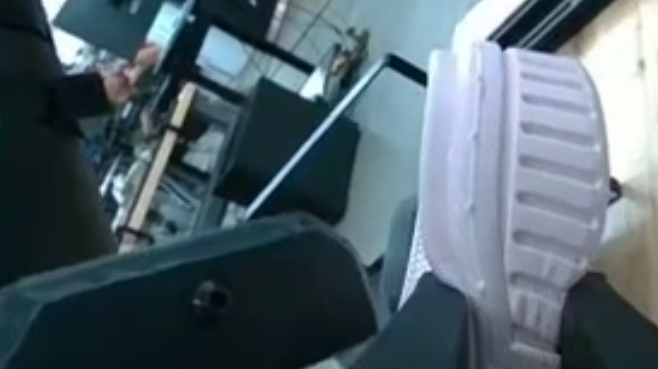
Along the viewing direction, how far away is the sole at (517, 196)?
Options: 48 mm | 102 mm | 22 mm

102 mm

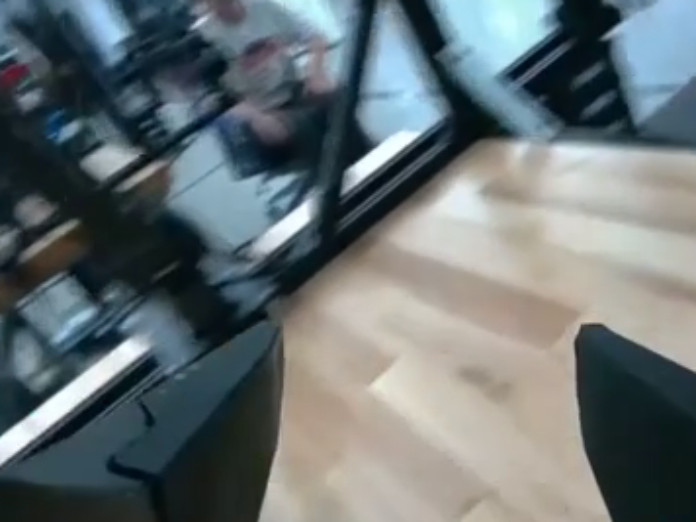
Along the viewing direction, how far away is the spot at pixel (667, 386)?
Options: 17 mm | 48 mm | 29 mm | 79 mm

79 mm

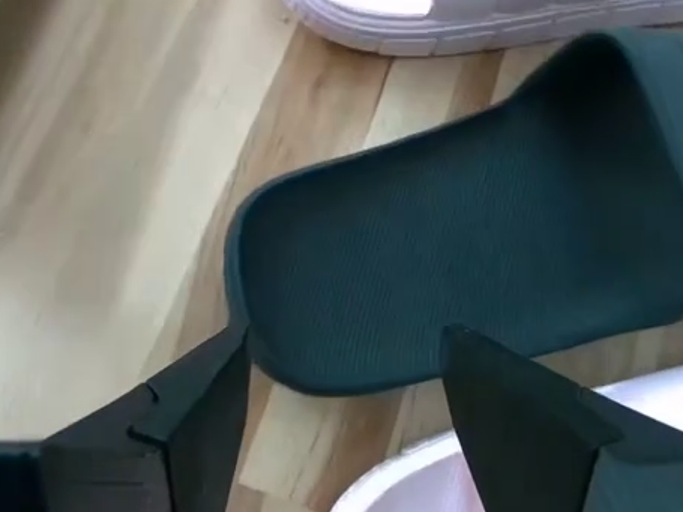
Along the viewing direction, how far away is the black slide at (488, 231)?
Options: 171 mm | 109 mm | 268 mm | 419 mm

171 mm

